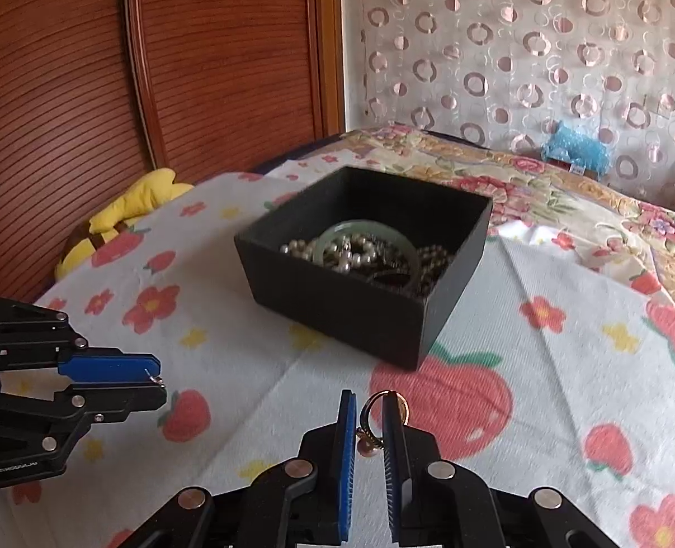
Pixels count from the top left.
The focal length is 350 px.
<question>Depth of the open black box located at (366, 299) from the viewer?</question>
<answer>~16.8 cm</answer>
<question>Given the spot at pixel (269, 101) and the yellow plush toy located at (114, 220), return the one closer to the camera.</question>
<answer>the yellow plush toy located at (114, 220)</answer>
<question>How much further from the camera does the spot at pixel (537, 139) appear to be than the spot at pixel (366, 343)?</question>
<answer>~142.8 cm</answer>
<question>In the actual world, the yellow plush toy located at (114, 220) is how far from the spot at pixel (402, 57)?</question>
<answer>~191.7 cm</answer>
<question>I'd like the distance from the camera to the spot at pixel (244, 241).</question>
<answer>~20.3 cm</answer>
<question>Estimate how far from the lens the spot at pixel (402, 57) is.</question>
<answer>~179.5 cm</answer>
